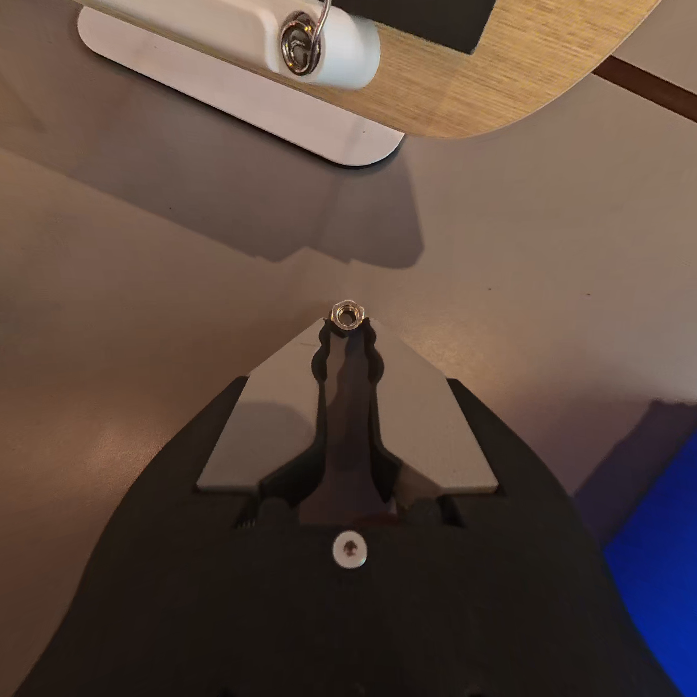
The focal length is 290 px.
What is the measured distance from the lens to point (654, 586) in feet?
0.332

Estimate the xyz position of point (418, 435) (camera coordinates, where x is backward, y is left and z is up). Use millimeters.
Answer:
(-76, -18, -23)

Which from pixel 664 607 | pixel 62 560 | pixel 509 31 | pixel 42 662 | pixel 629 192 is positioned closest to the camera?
pixel 42 662

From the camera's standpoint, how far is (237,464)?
0.222 ft

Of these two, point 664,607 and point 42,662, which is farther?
point 664,607

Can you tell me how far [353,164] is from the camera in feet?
0.559

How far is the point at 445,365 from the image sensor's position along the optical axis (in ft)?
0.501

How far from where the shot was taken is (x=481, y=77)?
8.1cm

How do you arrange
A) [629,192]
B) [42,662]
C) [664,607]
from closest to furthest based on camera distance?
1. [42,662]
2. [664,607]
3. [629,192]

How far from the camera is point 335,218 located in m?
0.168

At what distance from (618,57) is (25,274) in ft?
1.258

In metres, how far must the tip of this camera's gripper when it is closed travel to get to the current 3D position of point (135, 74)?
0.212

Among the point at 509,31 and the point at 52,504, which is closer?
the point at 509,31

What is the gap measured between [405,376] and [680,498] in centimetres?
13.2

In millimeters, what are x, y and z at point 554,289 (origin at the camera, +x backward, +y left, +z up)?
(-161, -113, 33)

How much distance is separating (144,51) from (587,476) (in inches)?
13.89

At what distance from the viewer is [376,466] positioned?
2.97 inches

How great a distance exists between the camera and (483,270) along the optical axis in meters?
0.163

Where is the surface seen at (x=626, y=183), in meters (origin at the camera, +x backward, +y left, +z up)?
(-0.173, -0.164, 0.097)

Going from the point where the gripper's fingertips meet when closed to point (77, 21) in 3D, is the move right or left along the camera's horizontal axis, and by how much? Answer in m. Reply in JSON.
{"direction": "left", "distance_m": 0.174}

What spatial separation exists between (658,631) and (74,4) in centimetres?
43.6

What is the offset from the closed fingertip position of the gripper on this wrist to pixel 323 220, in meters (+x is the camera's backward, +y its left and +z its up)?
(-0.015, 0.014, 0.060)

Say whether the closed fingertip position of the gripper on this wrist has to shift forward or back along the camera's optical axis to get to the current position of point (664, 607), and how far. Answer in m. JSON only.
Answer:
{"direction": "back", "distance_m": 0.059}

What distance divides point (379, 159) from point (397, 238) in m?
0.050

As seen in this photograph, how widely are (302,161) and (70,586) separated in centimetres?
24.5

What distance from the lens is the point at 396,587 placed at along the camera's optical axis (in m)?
0.045

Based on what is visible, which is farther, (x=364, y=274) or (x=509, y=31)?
(x=364, y=274)
